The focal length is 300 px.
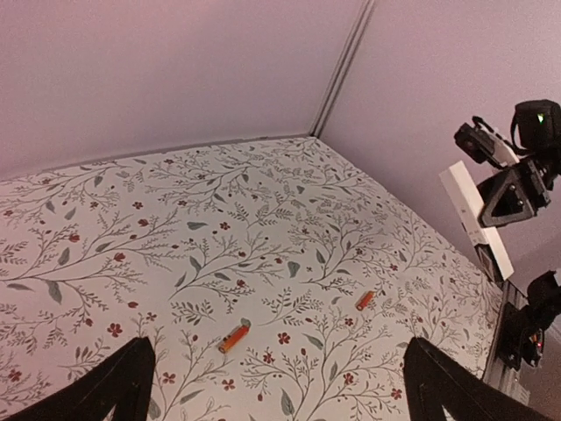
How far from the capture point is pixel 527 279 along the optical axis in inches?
23.31

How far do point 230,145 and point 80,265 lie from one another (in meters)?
0.44

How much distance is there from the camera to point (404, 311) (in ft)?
1.43

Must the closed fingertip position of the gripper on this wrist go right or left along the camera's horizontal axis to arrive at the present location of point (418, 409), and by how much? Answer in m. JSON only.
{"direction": "right", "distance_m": 0.047}

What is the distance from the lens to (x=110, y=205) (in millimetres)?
410

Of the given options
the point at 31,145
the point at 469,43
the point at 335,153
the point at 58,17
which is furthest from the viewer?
the point at 335,153

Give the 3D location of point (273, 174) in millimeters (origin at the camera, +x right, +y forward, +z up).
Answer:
(-8, 636, 67)

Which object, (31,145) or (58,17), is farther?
(31,145)

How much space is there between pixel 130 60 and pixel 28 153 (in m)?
0.24

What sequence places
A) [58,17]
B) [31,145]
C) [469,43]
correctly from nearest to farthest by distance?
[58,17] < [31,145] < [469,43]

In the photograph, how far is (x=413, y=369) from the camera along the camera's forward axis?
0.09m

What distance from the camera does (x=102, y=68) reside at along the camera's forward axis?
404 mm

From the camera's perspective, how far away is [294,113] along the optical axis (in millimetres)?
835

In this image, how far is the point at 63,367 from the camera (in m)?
0.22

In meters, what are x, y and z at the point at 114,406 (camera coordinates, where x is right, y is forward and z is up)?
(-0.051, 0.069, -0.062)

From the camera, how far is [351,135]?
880 mm

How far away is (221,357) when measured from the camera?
0.971ft

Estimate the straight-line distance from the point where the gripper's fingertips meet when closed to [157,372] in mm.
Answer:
236

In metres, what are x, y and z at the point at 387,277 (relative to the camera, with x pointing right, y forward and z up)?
(0.192, 0.492, -0.125)

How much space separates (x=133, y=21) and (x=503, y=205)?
0.61 meters

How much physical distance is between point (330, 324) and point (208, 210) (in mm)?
260

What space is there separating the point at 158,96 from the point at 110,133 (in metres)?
0.12

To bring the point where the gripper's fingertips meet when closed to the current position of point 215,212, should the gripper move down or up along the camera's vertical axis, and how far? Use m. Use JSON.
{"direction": "up", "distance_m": 0.042}

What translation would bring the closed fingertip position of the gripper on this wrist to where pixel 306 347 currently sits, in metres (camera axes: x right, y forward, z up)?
(0.035, 0.246, -0.121)

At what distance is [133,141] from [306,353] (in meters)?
0.49

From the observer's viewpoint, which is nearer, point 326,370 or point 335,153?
point 326,370

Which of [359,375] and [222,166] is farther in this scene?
[222,166]
